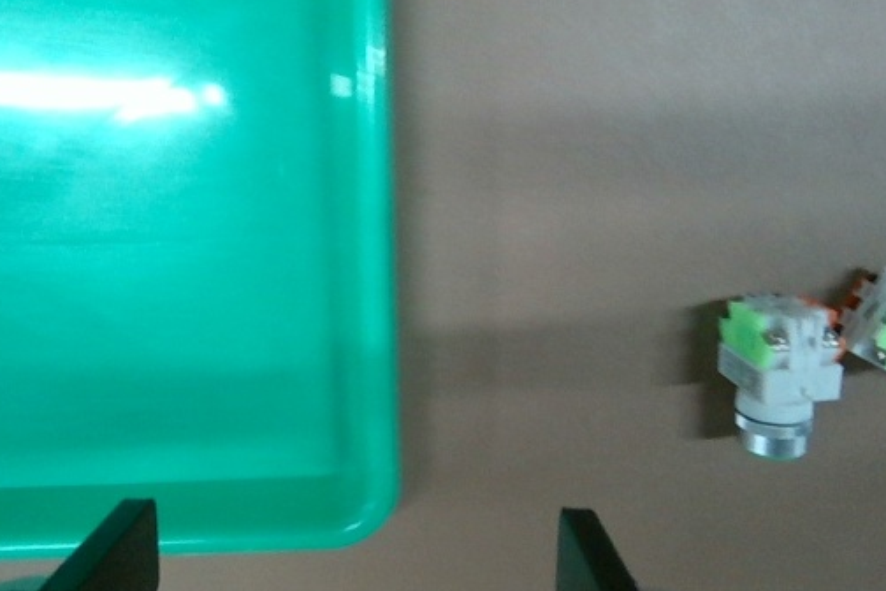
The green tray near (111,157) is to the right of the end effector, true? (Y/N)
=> N.
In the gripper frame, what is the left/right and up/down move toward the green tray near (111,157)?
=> Left by 4.0 inches / up by 4.1 inches.
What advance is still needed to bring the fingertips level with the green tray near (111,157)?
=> About 4.1 inches.
